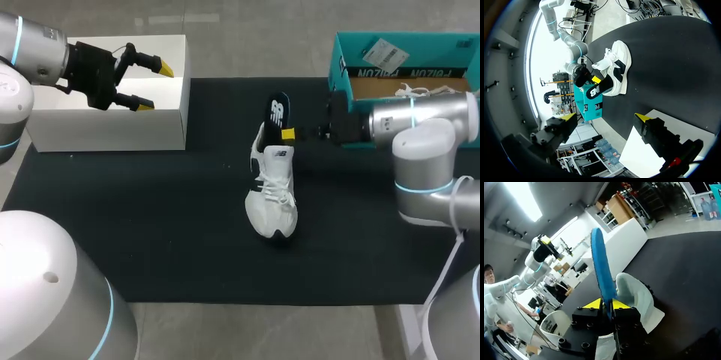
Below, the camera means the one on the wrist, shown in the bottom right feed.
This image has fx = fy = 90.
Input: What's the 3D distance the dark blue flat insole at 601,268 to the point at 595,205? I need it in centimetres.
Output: Somewhere around 571.9 cm.
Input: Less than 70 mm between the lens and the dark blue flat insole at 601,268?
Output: Nope.
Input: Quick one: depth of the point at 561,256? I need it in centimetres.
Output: I'd estimate 34.5 cm.
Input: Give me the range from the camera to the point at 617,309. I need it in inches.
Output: About 3.4 in.
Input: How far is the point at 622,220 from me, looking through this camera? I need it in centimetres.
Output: Close to 303.6 cm.
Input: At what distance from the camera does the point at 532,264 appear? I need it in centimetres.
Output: About 42.2 cm from the camera.
